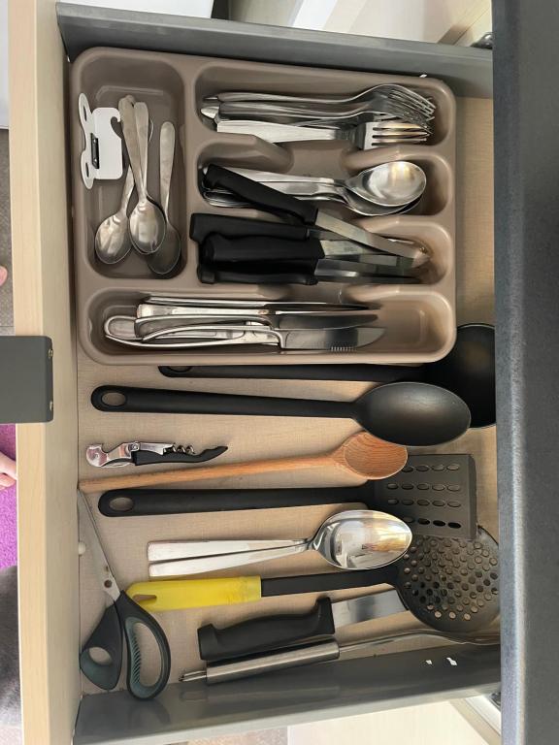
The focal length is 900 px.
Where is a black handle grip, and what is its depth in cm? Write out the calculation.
Location: (226, 499)
Edges: (98, 504), (374, 495)
Apparent size = sqrt((374 - 98)^2 + (504 - 495)^2) = 276 px
Physical size: about 23.6 cm
Distance from the camera = focal length * physical size / apparent size = 900 * 23.6 / 276 = 77.0 cm
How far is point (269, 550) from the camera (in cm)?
77.6
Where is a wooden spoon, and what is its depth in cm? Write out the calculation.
Location: (345, 458)
Edges: (80, 487), (406, 452)
Apparent size = sqrt((406 - 80)^2 + (487 - 452)^2) = 328 px
Physical size: about 29.0 cm
Distance from the camera = focal length * physical size / apparent size = 900 * 29.0 / 328 = 79.6 cm
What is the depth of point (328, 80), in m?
0.75
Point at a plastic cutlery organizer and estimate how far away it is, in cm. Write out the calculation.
Location: (201, 147)
Edges: (73, 153), (454, 258)
Apparent size = sqrt((454 - 73)^2 + (258 - 153)^2) = 395 px
Physical size: about 33.2 cm
Distance from the camera = focal length * physical size / apparent size = 900 * 33.2 / 395 = 75.6 cm
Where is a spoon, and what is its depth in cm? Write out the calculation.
Location: (371, 408)
Edges: (91, 397), (467, 417)
Apparent size = sqrt((467 - 91)^2 + (417 - 397)^2) = 377 px
Physical size: about 33.2 cm
Distance from the camera = focal length * physical size / apparent size = 900 * 33.2 / 377 = 79.3 cm
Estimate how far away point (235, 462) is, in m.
0.78
